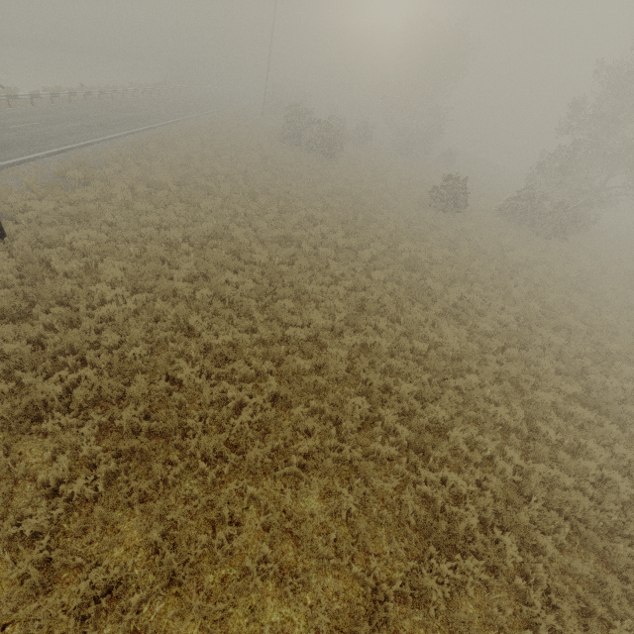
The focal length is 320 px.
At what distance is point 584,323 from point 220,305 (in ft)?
51.7

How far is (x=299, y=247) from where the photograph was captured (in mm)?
14594

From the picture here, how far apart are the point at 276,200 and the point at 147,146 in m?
10.7

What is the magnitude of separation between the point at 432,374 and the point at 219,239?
9.69m

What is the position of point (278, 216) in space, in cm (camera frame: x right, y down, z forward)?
(-198, -523, 1648)

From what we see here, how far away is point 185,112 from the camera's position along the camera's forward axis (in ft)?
109

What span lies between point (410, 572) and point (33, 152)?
23408 mm

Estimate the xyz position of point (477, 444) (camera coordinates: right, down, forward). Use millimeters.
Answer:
(3947, 3122, 7773)

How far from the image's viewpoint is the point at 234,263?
467 inches

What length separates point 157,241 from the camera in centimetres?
1212

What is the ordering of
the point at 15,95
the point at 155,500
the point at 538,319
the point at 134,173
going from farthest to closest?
the point at 15,95
the point at 134,173
the point at 538,319
the point at 155,500

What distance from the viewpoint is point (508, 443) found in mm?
8188

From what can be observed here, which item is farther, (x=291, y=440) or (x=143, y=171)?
(x=143, y=171)

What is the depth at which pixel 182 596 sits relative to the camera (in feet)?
15.8

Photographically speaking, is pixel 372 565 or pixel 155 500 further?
pixel 155 500

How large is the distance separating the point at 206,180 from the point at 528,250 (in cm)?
2112

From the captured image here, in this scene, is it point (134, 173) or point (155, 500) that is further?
point (134, 173)

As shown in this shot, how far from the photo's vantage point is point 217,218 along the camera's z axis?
15.2 meters

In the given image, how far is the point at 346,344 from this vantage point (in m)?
9.41

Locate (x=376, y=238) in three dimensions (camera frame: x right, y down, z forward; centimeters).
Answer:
(315, -413, 1664)

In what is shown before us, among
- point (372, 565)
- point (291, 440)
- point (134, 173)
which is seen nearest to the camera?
point (372, 565)

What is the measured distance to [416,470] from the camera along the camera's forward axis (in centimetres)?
723
